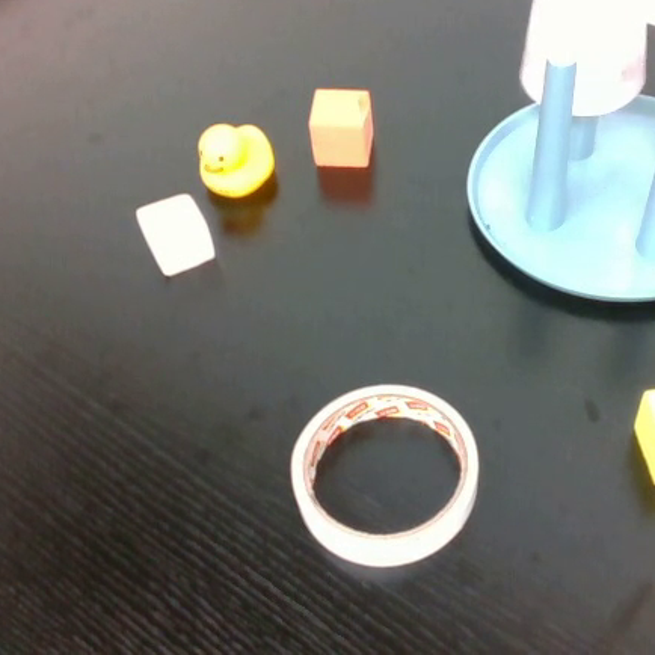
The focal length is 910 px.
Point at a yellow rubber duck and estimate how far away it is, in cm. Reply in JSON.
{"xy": [236, 156], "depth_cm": 59.7}
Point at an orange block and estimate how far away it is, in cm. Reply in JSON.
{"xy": [340, 123], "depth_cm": 61.6}
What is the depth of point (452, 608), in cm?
41.7
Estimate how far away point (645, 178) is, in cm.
59.2
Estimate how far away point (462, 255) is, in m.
0.56
